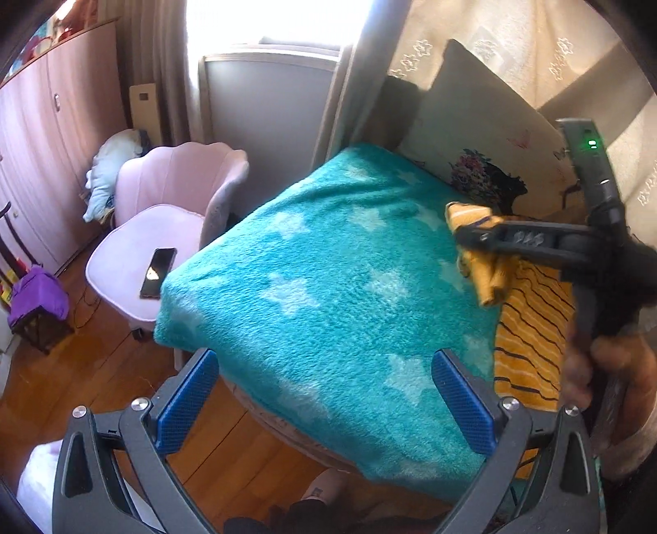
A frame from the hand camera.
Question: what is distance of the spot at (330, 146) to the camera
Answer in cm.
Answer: Close to 50.0 cm.

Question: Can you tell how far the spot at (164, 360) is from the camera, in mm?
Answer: That's 870 mm.

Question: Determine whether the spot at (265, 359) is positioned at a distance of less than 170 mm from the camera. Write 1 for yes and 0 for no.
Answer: 0

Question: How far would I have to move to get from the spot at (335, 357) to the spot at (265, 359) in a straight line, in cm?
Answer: My estimate is 6.9 cm.

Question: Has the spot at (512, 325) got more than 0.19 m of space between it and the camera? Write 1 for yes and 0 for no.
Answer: 1

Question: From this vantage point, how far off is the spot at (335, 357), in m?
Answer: Maybe 0.240 m.

